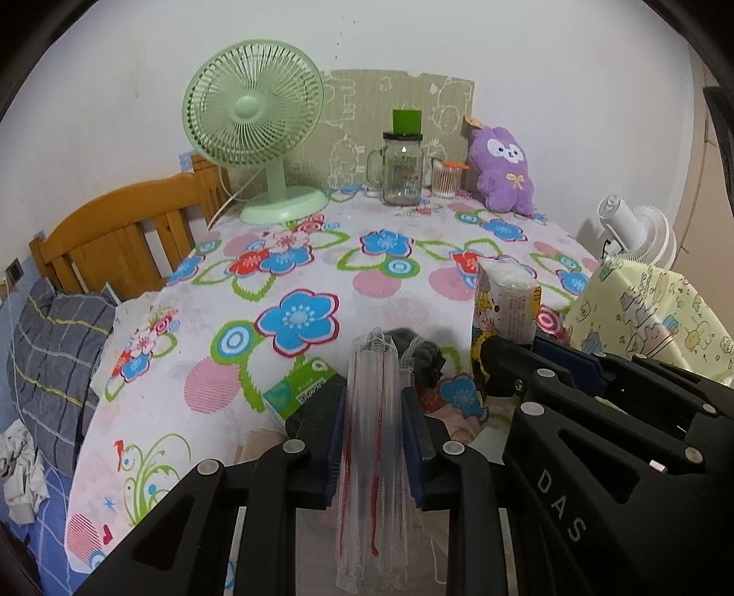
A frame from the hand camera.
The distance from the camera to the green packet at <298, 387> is 18.4 centimetres.
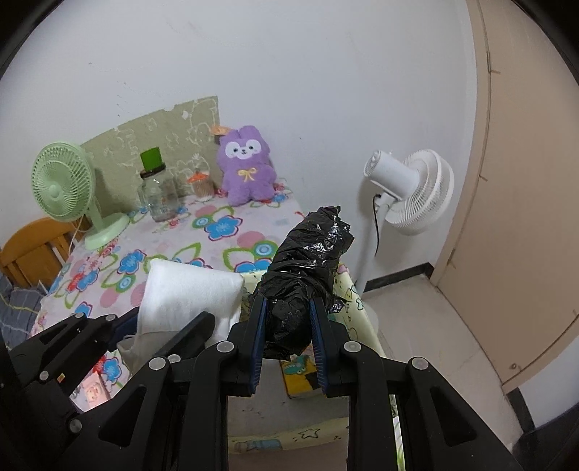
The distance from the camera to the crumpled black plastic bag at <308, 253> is 13.9 centimetres.
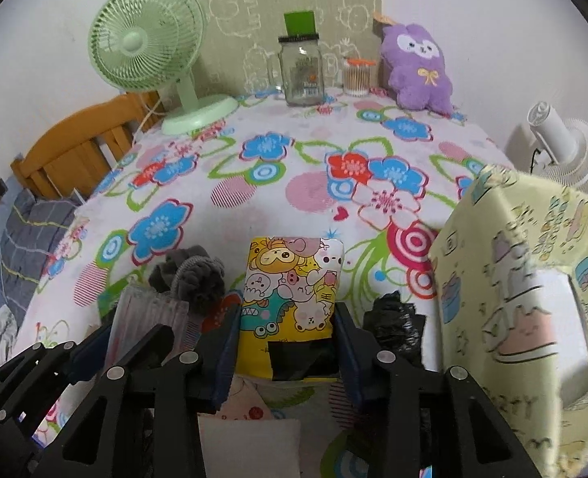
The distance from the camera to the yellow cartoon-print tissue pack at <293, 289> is 11.5 centimetres.
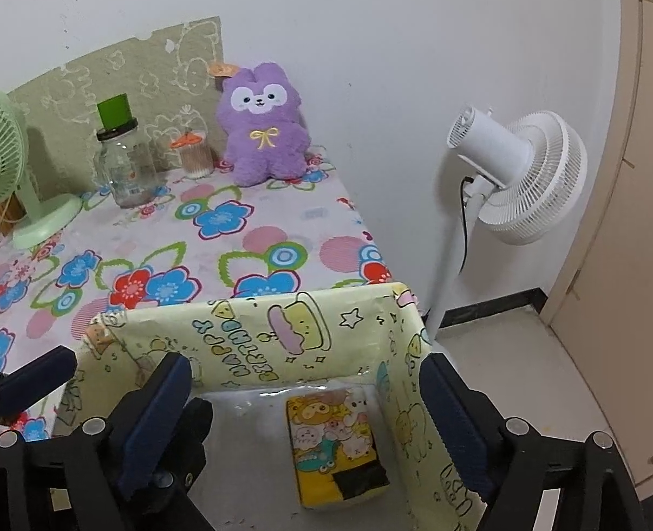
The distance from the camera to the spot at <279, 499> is 17.1 centimetres.
